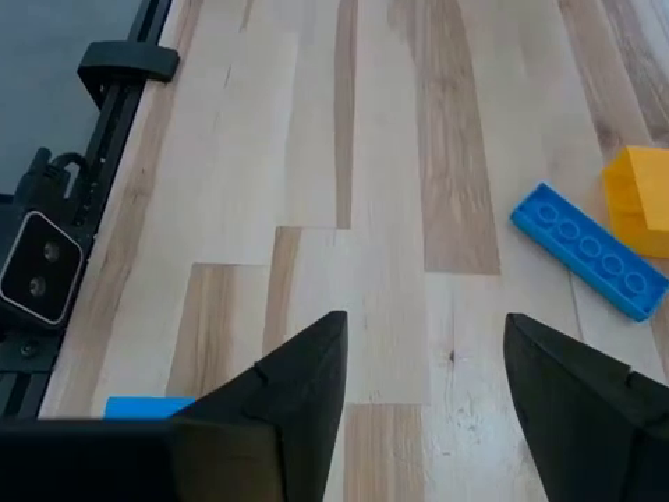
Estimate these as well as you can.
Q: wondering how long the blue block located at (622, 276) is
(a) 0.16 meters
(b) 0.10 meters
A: b
